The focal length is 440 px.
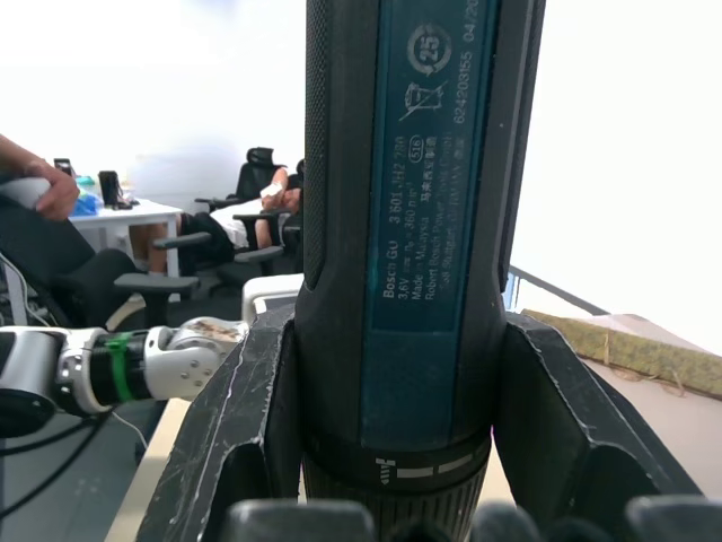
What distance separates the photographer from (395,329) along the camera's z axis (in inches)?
2.67

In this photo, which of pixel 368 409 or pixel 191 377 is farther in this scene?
pixel 191 377

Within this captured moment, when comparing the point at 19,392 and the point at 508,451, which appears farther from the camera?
the point at 19,392

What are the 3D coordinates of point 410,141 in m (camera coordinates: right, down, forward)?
(0.006, -0.017, 0.061)

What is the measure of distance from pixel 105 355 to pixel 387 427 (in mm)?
338

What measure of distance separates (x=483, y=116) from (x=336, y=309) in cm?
3.5

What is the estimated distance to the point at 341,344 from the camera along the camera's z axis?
7.0 centimetres

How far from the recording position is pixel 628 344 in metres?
0.632

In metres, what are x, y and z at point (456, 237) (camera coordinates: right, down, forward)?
(0.013, -0.004, 0.064)

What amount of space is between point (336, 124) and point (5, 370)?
14.25 inches

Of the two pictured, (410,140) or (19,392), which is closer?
(410,140)

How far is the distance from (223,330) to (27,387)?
0.449 feet

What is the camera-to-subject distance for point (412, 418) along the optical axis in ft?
0.239

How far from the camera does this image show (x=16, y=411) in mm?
309

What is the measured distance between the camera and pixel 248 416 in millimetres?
60

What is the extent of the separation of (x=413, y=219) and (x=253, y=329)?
3.5cm

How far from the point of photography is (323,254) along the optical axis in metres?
0.069

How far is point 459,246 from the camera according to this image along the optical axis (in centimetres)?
6.4

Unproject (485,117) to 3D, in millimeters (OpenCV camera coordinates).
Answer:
(16, -21, 61)

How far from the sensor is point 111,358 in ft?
1.109
